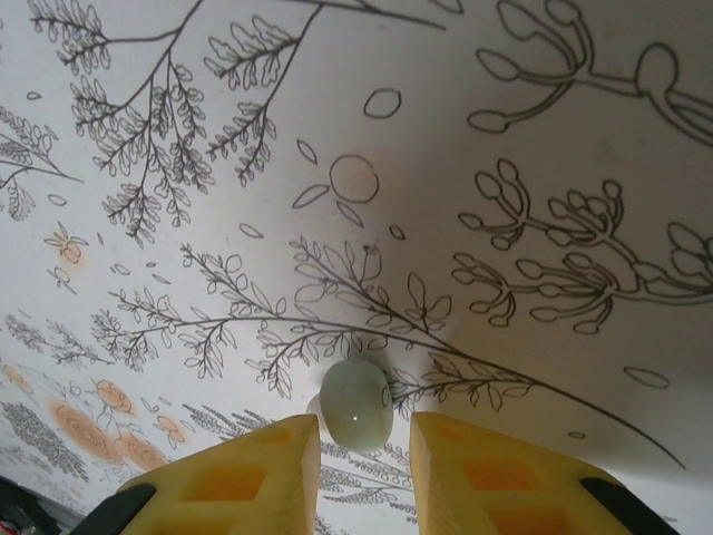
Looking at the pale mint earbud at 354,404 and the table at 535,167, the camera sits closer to the table.
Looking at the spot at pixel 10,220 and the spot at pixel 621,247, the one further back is the spot at pixel 10,220.
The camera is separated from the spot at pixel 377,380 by 94 millimetres.
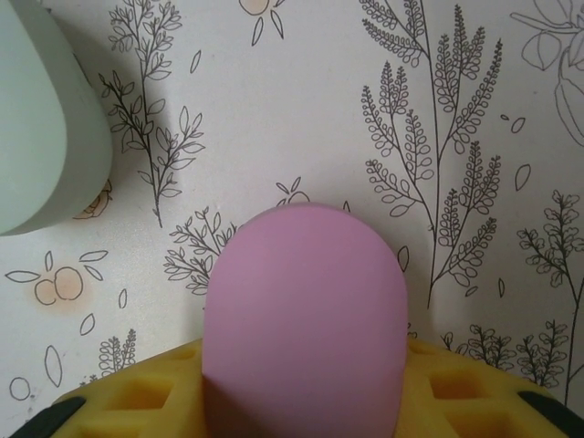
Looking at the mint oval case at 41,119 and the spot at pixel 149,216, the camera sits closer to the mint oval case at 41,119.
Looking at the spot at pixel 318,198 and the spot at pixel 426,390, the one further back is the spot at pixel 318,198.
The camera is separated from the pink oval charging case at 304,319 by 67 millimetres.
